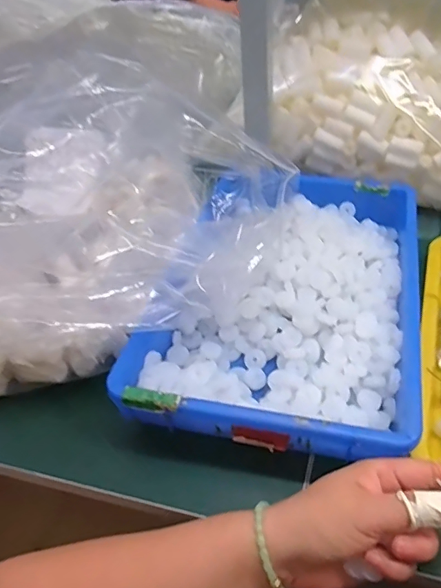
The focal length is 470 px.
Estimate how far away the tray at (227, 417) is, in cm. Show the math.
Edges: (107, 375), (421, 375)
Real span: about 32.3 cm
Span in pixels = 421 - 107 = 314 px
Distance from the camera = focal length * real span / span in pixels = 470 * 32.3 / 314 = 48.3 cm
